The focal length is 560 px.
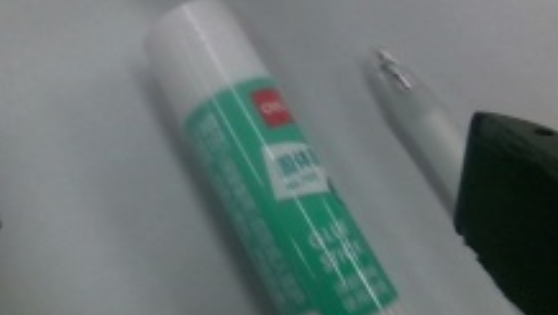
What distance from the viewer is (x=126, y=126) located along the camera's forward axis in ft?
0.483

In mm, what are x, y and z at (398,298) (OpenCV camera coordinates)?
(23, 29, 124)

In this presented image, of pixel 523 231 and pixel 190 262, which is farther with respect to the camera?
pixel 190 262

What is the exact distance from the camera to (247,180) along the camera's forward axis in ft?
0.410

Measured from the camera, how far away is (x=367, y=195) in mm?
153

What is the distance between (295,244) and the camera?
0.396 ft

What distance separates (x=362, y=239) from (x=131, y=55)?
0.080 metres

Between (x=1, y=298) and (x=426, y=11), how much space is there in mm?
144

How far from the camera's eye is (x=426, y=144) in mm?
158

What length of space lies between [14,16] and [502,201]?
0.135 meters

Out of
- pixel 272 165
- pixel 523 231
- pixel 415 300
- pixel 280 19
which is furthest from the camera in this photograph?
pixel 280 19

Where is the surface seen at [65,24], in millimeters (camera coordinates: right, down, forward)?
(-63, -39, 154)

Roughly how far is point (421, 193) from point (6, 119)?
0.113 meters

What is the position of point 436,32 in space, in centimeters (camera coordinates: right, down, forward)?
(4.6, -3.8, 17.4)

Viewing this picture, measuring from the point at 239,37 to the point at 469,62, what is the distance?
0.244 feet

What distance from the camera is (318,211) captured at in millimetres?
123

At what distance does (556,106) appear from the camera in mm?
173

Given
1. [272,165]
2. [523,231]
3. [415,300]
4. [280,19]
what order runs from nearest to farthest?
[523,231]
[272,165]
[415,300]
[280,19]

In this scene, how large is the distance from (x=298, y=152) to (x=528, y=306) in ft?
0.176

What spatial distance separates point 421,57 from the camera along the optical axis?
171 millimetres

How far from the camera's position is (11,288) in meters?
0.129

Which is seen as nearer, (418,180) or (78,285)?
(78,285)

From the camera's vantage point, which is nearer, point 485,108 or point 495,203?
point 495,203
